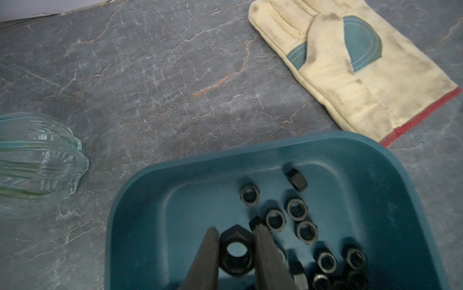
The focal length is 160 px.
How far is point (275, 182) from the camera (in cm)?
19.1
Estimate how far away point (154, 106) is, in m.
0.231
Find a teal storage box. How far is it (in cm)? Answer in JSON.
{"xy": [179, 197], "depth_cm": 20.0}
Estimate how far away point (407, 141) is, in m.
0.186
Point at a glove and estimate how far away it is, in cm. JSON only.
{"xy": [378, 85], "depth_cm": 19.3}
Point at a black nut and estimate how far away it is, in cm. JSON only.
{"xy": [237, 236], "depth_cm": 7.7}
